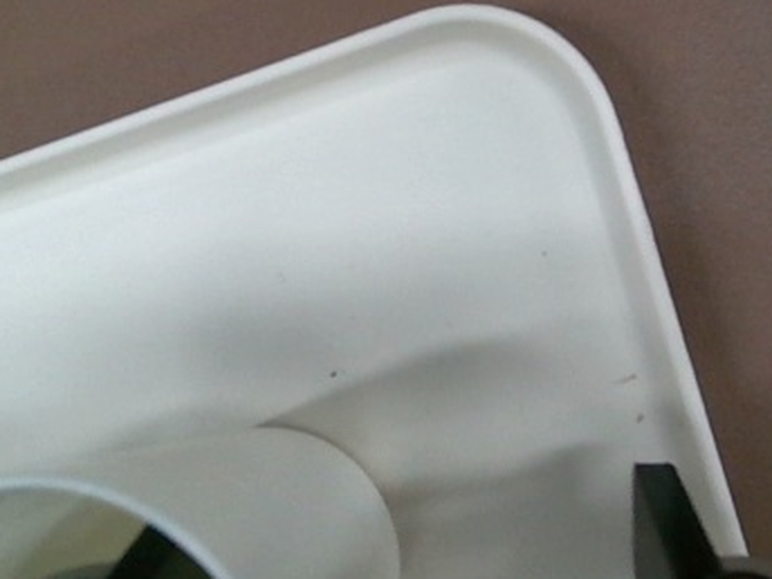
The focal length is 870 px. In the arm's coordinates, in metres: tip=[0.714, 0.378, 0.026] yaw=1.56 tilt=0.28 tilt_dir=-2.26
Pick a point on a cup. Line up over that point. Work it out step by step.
Cup: at (272, 510)
Spot straight below the gripper: (460, 458)
Error right in the image ≈ -0.024 m
Error up in the image ≈ 0.001 m
Image right, in the arm's axes = (cos(yaw), sin(yaw)) = (cos(1.56), sin(1.56)) = (0.011, 1.000)
Image up, in the arm's axes = (-sin(yaw), cos(yaw)) = (-1.000, 0.011)
Move = error right * image right + error up * image up = -0.024 * (0.011, 1.000) + 0.001 * (-1.000, 0.011) = (-0.001, -0.024) m
Goal = tip + move = (0.714, 0.378) + (-0.001, -0.024) = (0.713, 0.354) m
Distance to move = sqrt((-0.001)^2 + (-0.024)^2) = 0.024 m
Lined up to begin with (within 0.02 m)? 0.024 >= 0.02, so no
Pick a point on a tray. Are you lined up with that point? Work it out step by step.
Tray: at (378, 241)
Spot straight below the gripper: (460, 458)
Error right in the image ≈ -0.018 m
Error up in the image ≈ 0.047 m
Image right, in the arm's axes = (cos(yaw), sin(yaw)) = (cos(1.56), sin(1.56)) = (0.011, 1.000)
Image up, in the arm's axes = (-sin(yaw), cos(yaw)) = (-1.000, 0.011)
Move = error right * image right + error up * image up = -0.018 * (0.011, 1.000) + 0.047 * (-1.000, 0.011) = (-0.047, -0.017) m
Goal = tip + move = (0.714, 0.378) + (-0.047, -0.017) = (0.667, 0.361) m
Distance to move = sqrt((-0.047)^2 + (-0.017)^2) = 0.050 m
Lined up (within 0.02 m)? 0.050 >= 0.02, so no
